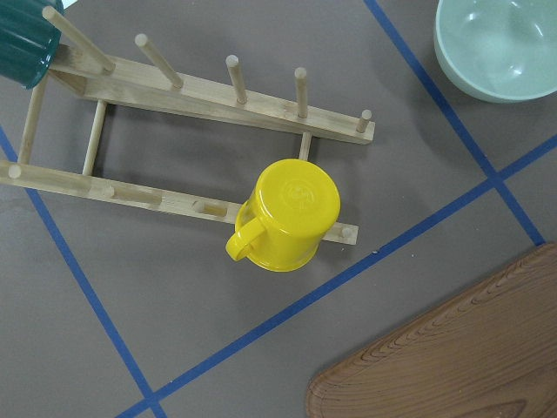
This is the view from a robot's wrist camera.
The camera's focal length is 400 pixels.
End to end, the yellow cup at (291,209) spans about 3.8 in.
